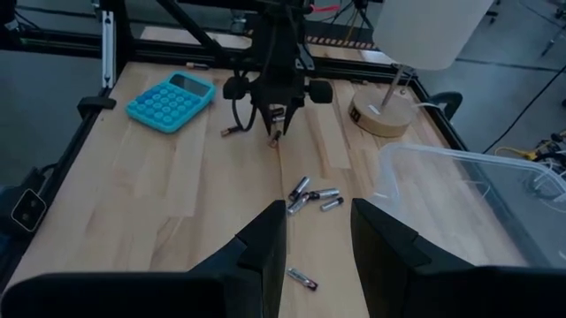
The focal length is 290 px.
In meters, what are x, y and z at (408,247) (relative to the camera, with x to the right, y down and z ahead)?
(0.028, 0.020, 0.067)

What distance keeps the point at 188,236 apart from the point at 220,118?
25.5 centimetres

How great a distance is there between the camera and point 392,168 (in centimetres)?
35.5

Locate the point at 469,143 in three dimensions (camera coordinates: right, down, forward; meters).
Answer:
(1.359, -0.129, 2.131)

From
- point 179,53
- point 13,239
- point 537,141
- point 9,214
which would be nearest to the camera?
point 9,214

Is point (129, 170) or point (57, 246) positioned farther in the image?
point (129, 170)

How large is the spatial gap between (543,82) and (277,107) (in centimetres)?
378.6

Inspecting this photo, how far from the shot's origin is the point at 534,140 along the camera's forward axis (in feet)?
7.497

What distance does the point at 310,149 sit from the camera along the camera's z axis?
1.825 ft

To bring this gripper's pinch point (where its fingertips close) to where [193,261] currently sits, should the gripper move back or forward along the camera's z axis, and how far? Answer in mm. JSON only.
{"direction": "forward", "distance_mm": 269}

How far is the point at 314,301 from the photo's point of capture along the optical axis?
0.370 m

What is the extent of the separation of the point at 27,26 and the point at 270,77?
60.4cm

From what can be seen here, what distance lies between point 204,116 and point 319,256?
346mm

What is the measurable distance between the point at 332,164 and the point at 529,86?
3.514 m

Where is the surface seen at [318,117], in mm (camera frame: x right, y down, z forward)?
(70, -93, 627)

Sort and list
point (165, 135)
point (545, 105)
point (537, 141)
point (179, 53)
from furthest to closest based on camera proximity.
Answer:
1. point (545, 105)
2. point (537, 141)
3. point (179, 53)
4. point (165, 135)

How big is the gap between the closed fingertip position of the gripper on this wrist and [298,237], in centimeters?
33.2

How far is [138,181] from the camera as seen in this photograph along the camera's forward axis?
0.445 metres

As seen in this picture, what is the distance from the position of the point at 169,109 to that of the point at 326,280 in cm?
40.0

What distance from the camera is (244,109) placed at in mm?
606

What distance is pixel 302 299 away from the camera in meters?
0.368

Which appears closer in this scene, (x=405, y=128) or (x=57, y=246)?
(x=57, y=246)

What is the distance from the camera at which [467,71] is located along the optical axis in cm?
294.7

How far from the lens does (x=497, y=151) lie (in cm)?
211.9

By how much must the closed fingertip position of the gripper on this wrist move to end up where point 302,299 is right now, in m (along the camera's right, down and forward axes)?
(0.009, 0.159, 0.260)

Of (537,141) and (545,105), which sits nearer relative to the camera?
(537,141)

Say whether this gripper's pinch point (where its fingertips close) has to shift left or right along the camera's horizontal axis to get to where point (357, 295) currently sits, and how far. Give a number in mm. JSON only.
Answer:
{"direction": "right", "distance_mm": 84}
